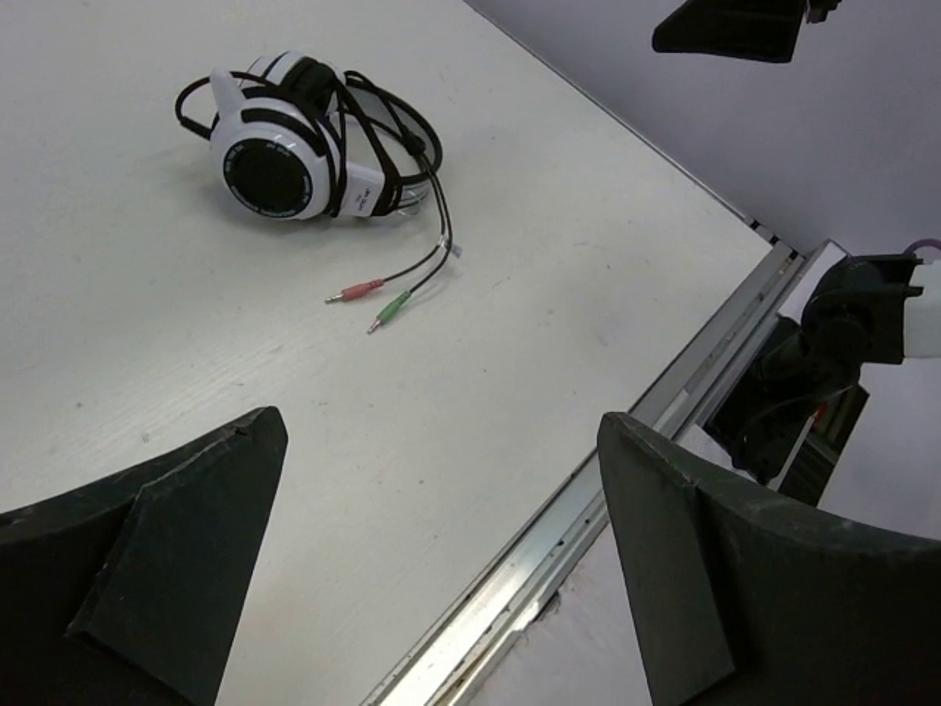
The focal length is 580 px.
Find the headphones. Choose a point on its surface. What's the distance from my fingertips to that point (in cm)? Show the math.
Where the fingertips would meet: pixel (438, 423), depth ≈ 14.9 cm
Headphones: pixel (275, 136), depth ≈ 40.2 cm
Forward = object depth - fingertip depth = 40.2 - 14.9 = 25.3 cm
Right of the fingertips ≈ -12.3 cm
Down from the fingertips ≈ -17.3 cm
Total distance = sqrt(forward^2 + right^2 + down^2) = sqrt(25.3^2 + (-12.3)^2 + (-17.3)^2) = 33.0 cm
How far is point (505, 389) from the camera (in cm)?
45.3
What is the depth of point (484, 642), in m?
0.349
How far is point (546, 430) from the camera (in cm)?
44.3
